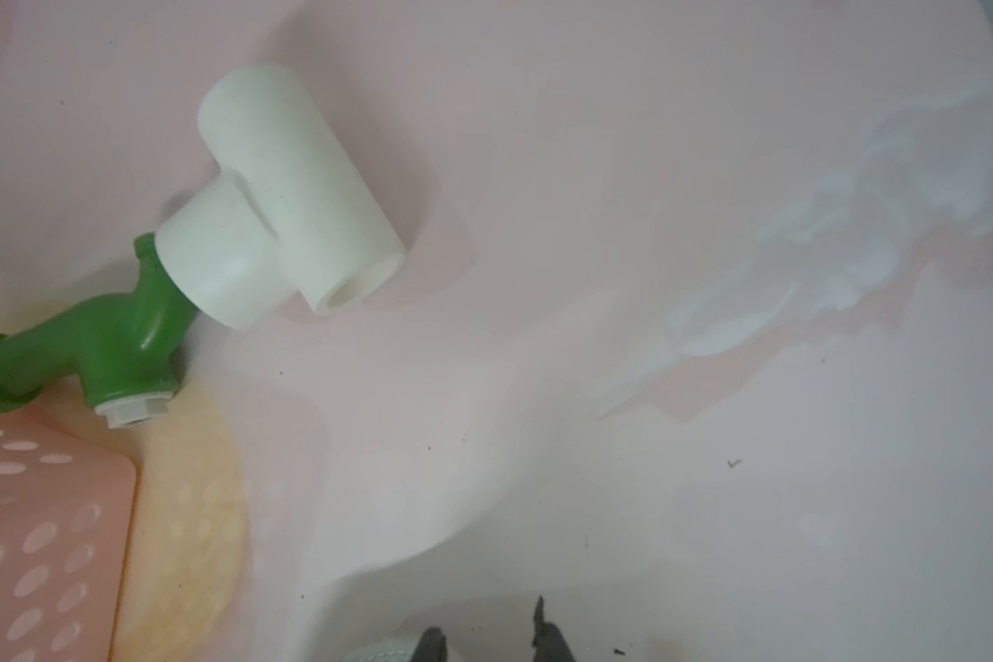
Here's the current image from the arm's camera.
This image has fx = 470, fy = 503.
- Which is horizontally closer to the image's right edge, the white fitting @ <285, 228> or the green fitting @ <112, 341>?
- The white fitting
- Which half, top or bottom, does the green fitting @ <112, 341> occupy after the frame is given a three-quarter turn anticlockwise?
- Top
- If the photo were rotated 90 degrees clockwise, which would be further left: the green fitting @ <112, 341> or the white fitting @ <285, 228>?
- The green fitting
